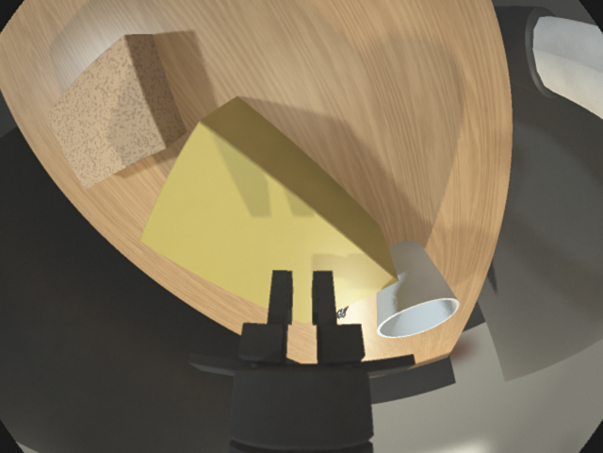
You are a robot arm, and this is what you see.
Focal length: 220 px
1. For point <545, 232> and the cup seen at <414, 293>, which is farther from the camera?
Point <545, 232> is further away.
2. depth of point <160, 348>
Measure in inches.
Maybe 17.7 inches.
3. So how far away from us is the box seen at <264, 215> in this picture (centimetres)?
It's roughly 12.1 centimetres from the lens.
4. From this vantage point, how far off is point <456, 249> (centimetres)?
I'd estimate 24.4 centimetres.
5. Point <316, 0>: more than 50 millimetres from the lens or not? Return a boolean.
True
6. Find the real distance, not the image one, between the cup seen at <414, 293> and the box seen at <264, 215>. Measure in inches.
~5.8 inches
